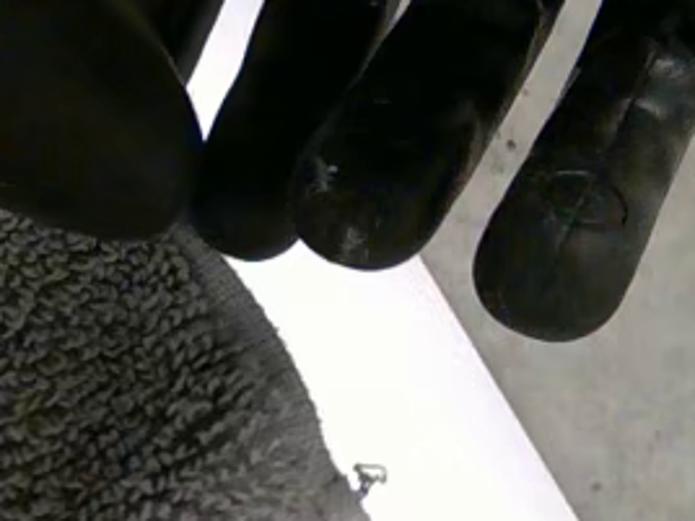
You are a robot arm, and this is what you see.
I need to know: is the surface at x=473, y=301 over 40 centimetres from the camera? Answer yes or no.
yes
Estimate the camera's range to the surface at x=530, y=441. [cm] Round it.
58 centimetres
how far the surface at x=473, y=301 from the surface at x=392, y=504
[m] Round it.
0.20 metres
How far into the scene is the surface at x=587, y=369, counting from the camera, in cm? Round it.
58 centimetres
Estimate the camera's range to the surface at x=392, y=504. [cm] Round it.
42 centimetres
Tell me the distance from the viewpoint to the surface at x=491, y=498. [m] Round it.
0.50 metres
